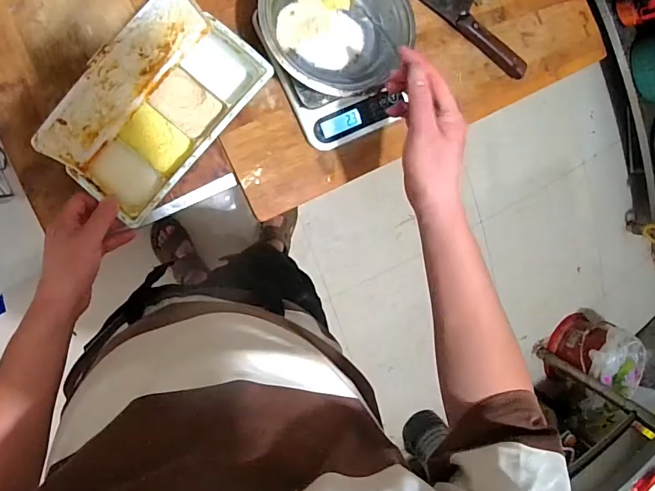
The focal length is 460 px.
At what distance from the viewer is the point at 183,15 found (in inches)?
15.02

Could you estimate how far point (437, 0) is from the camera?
0.52 m

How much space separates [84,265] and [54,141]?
0.12 m

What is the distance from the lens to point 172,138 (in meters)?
0.45

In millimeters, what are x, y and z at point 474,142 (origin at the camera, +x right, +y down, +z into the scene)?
(490, -320, 1417)

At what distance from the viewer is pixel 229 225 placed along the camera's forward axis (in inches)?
50.73

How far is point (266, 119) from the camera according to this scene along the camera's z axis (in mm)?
494

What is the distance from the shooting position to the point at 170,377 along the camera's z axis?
0.30 meters

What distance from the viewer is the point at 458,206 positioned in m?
0.39

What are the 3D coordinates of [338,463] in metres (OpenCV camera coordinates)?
(0.014, 0.138, 0.272)

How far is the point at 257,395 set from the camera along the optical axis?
0.30 metres

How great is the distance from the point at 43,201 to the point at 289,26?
1.096 feet

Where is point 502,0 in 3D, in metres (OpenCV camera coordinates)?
(0.275, -0.335, 0.558)

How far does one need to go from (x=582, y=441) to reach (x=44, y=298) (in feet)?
5.69

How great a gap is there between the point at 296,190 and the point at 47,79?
1.018 feet

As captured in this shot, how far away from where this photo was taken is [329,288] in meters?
1.39
